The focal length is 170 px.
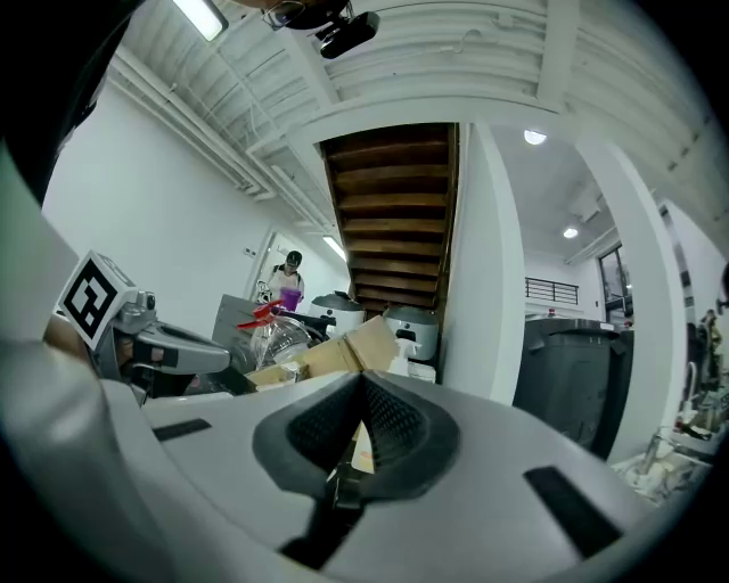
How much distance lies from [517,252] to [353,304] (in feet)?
4.31

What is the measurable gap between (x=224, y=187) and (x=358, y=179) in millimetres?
1792

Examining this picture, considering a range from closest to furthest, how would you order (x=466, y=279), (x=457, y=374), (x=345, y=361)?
(x=345, y=361) < (x=457, y=374) < (x=466, y=279)

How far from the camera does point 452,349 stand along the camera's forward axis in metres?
1.32

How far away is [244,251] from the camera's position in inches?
84.60

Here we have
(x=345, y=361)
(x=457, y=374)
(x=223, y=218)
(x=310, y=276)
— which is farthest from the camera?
(x=310, y=276)

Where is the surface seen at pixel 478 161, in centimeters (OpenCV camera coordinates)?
(75.6, -84.4, 86.4)

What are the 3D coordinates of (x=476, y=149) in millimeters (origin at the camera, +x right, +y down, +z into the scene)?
(783, -972, 885)

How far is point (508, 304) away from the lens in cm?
52.3

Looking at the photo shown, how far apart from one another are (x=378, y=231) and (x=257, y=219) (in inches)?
73.04

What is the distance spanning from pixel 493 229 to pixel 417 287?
160.7cm

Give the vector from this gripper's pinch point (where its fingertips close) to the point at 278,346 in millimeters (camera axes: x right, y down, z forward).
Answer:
(-316, 167, 473)

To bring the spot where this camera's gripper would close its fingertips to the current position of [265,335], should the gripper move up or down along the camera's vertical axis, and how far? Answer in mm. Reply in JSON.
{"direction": "down", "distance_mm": 123}

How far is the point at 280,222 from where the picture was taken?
265.3 centimetres

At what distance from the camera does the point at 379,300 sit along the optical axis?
267.6 cm

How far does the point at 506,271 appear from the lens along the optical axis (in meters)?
0.55

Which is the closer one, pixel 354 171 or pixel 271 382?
pixel 271 382

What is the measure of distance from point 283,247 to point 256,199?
0.90 m

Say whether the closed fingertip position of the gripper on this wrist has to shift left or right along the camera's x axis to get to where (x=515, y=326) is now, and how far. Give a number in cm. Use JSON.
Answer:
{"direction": "right", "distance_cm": 54.7}

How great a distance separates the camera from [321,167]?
1595 millimetres

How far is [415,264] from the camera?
2.09 meters

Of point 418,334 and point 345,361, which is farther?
point 418,334

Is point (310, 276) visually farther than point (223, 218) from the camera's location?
Yes

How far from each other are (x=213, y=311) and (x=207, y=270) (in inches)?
21.46

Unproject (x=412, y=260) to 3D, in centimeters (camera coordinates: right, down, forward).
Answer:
(59.8, -34.6, 210.5)

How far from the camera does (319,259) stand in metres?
3.67

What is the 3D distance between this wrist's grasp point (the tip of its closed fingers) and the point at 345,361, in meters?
0.33
